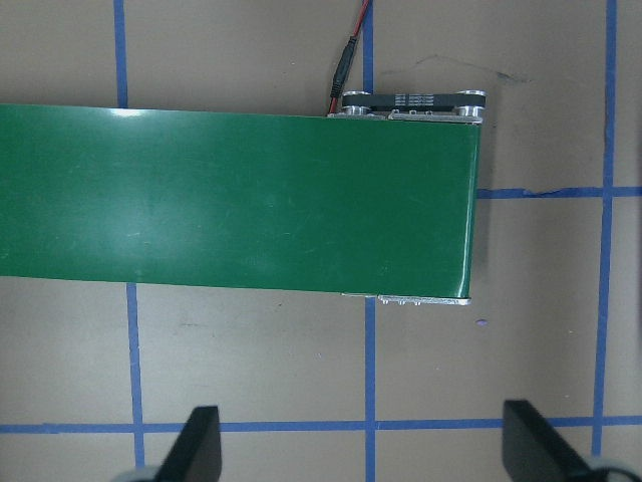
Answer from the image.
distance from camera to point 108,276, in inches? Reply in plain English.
Its depth is about 16.2 inches.
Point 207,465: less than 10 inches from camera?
yes
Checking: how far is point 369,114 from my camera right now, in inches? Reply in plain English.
Around 16.0 inches.
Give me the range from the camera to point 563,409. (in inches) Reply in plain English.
Close to 19.2 inches.
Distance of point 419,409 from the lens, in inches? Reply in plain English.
19.1 inches.
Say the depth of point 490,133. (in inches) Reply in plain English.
18.1 inches.
